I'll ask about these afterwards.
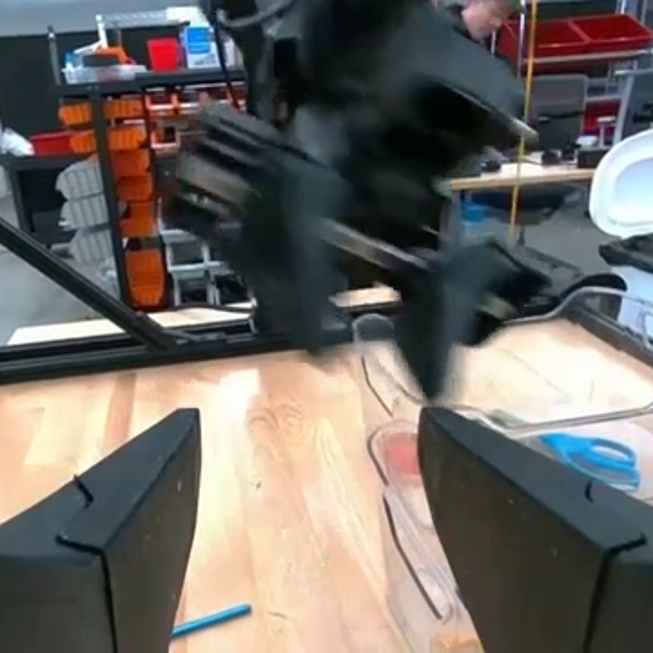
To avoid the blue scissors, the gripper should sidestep left.
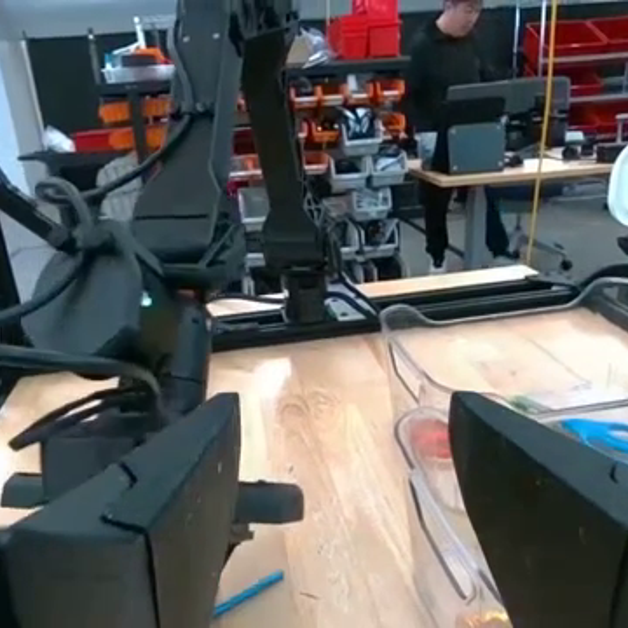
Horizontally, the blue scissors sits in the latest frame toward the right.
